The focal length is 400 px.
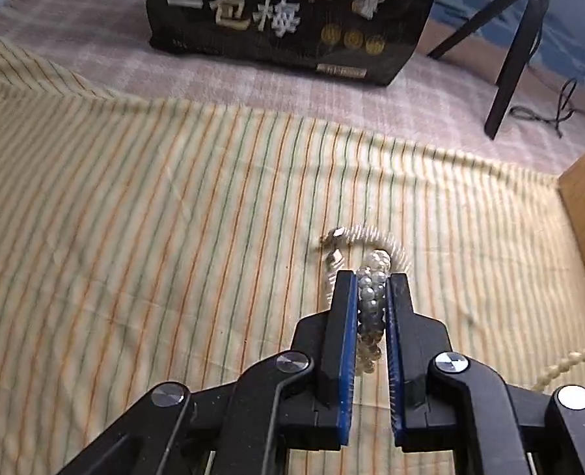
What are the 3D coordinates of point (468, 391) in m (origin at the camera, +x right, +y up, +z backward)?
(0.034, -0.032, -0.071)

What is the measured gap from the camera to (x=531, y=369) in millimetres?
231

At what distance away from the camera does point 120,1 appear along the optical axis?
330 mm

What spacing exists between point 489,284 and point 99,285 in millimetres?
254

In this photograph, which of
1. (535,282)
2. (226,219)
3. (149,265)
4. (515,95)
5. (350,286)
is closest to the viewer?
(350,286)

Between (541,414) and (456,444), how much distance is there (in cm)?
1.8

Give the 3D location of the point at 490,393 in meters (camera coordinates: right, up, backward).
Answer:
(0.038, -0.033, -0.070)

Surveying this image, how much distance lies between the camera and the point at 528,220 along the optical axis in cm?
30.3

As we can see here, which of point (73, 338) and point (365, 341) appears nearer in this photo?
point (365, 341)

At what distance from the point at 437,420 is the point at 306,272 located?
17.1 cm

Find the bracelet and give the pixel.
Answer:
(569,367)

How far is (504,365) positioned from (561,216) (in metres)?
0.18

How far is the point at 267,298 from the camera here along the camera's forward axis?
0.23m

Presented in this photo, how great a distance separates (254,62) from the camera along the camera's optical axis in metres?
0.33

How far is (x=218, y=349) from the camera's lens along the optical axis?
0.20 metres

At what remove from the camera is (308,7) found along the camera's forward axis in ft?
0.94

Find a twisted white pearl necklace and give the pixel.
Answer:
(370, 315)

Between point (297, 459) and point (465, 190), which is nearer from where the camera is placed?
point (297, 459)

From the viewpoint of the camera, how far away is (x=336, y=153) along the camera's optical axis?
0.954ft
